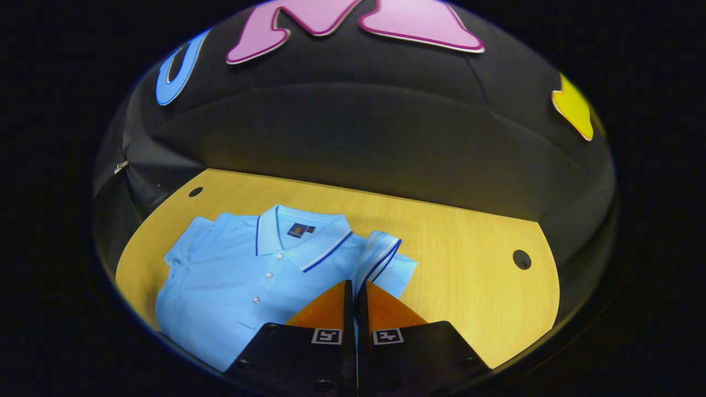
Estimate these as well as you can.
I'd like to know which is nearer the camera: the surface at (x=410, y=76) or the surface at (x=257, y=125).
(A) the surface at (x=257, y=125)
(B) the surface at (x=410, y=76)

(B) the surface at (x=410, y=76)

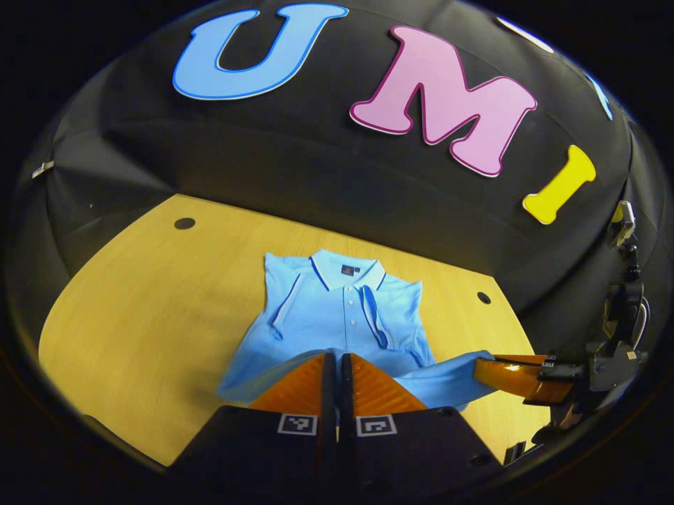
I'd like to know which is nearer the camera: the surface at (x=480, y=175) or the surface at (x=406, y=107).
(A) the surface at (x=480, y=175)
(B) the surface at (x=406, y=107)

(B) the surface at (x=406, y=107)

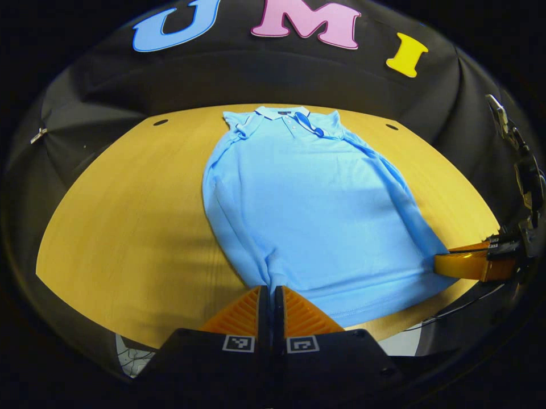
I'd like to know which is nearer the camera: the surface at (x=268, y=345) or the surface at (x=331, y=267).
(A) the surface at (x=331, y=267)
(B) the surface at (x=268, y=345)

(B) the surface at (x=268, y=345)

